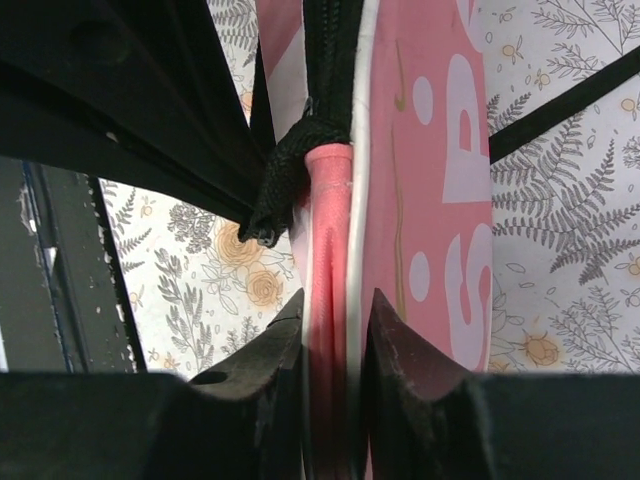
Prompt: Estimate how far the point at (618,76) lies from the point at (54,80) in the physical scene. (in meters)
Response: 0.329

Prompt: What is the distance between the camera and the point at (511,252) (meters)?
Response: 0.284

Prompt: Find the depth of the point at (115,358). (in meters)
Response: 0.358

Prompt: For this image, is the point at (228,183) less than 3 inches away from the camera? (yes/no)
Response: no

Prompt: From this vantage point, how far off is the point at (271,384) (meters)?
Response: 0.071

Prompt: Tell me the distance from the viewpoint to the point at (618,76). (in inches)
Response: 11.0

